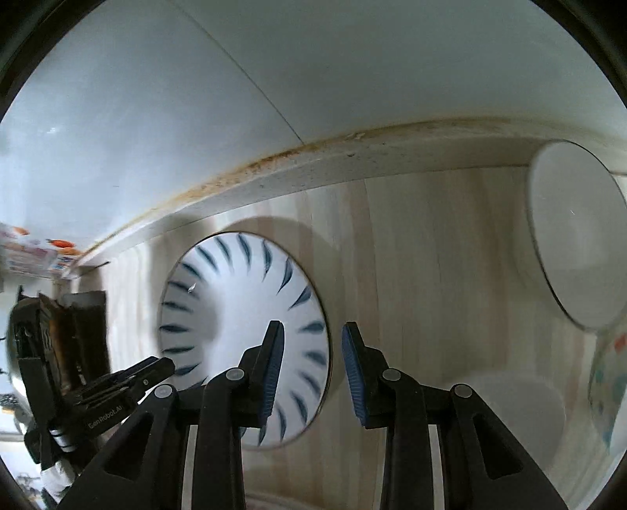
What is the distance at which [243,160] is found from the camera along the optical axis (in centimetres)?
14.5

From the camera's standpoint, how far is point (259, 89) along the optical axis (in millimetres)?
86

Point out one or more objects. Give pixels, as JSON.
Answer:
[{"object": "plain white bowl", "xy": [576, 235]}, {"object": "patterned vessel", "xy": [607, 388]}]

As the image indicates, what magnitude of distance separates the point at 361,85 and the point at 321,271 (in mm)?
125

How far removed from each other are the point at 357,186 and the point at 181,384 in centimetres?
26.4

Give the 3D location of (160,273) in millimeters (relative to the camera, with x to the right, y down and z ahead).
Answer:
(-184, 8, 247)

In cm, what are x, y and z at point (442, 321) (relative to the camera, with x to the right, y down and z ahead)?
(8.5, 3.7, 14.1)

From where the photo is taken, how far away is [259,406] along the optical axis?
0.214 feet

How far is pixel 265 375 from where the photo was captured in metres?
0.078

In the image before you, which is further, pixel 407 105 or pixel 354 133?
pixel 354 133

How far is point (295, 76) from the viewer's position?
81 mm

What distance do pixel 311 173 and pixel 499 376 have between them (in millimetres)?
197

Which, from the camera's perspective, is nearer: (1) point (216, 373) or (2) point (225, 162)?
(2) point (225, 162)

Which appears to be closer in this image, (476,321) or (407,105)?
(407,105)

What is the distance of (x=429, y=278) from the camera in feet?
0.487

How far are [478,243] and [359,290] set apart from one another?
0.092 m

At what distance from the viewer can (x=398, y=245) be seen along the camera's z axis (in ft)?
0.519

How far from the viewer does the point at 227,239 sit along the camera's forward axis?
20.1cm
